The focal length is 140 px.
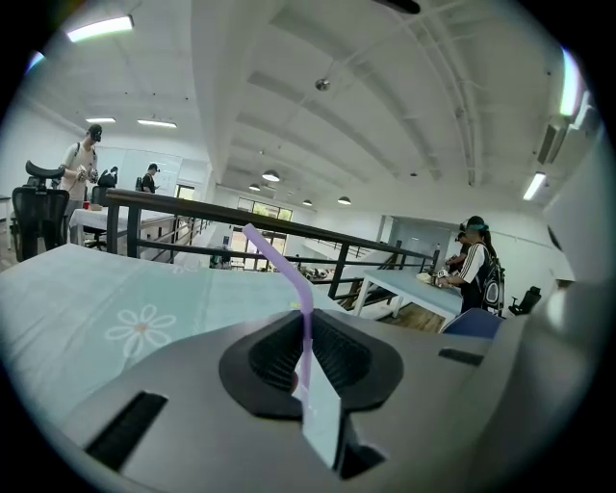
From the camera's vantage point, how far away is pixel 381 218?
16.566 ft

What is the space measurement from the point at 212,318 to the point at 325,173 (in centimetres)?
641.1

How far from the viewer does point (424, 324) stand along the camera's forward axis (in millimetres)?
1727

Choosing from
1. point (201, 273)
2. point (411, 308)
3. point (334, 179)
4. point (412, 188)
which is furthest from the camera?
point (334, 179)

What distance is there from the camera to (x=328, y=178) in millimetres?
6022

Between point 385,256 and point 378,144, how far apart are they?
10.717 feet

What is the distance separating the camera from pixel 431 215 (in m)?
3.669

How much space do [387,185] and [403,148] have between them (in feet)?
6.445

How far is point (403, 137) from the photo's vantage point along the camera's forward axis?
259.8 centimetres

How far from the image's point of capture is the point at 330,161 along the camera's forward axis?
15.106ft

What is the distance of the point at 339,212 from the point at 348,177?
159.9 centimetres

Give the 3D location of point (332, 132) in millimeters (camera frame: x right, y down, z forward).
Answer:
(683, -2860, 3220)

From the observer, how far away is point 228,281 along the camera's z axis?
0.505 m

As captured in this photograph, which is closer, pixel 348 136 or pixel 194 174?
pixel 348 136

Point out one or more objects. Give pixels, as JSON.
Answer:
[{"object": "purple straw", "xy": [278, 262]}]

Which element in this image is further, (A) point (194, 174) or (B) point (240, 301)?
(A) point (194, 174)

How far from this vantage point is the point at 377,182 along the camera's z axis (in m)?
5.197

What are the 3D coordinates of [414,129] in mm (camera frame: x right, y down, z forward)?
(2275, -2378, 2166)
